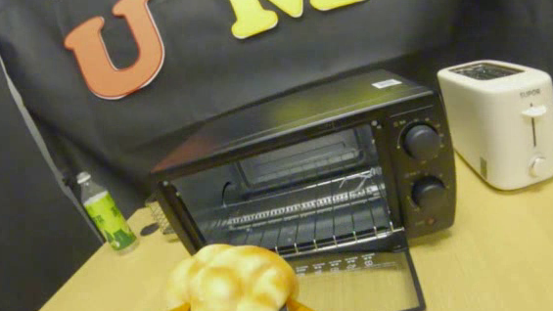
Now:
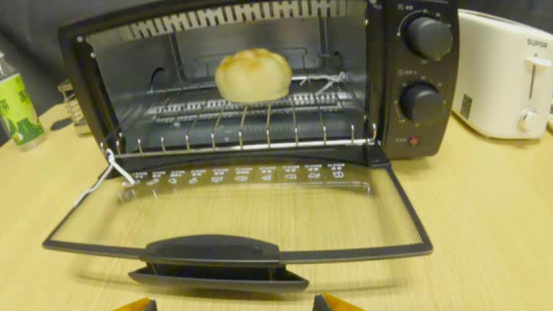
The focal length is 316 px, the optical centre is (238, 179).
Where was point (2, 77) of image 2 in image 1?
[92, 195]
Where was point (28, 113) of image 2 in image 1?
[121, 224]
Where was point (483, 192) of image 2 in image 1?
[496, 246]
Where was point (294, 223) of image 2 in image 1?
[341, 300]
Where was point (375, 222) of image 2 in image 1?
[402, 291]
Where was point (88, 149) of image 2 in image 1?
[179, 251]
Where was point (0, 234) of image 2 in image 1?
out of view
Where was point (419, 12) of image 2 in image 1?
[411, 122]
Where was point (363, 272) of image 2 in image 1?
out of view
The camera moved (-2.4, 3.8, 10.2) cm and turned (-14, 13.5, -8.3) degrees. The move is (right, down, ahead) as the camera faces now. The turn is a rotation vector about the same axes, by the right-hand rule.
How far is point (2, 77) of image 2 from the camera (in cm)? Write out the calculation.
In image 1: (92, 195)
Lens distortion: too large to triangulate
Depth ≈ 36.9 cm
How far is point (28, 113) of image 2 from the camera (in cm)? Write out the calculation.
In image 1: (121, 224)
Lens distortion: too large to triangulate
Depth ≈ 42.7 cm
